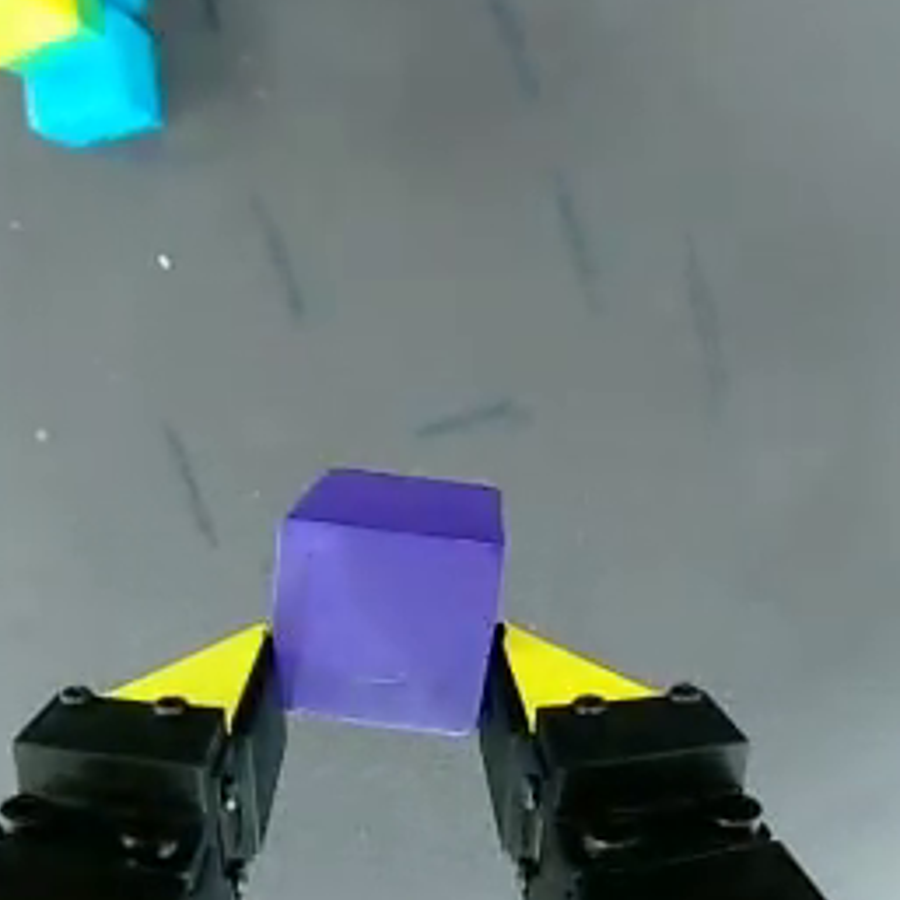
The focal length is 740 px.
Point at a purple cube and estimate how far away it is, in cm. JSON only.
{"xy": [390, 590], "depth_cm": 9.2}
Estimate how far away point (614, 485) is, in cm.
21.5
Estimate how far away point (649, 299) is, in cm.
20.9
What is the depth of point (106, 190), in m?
0.209
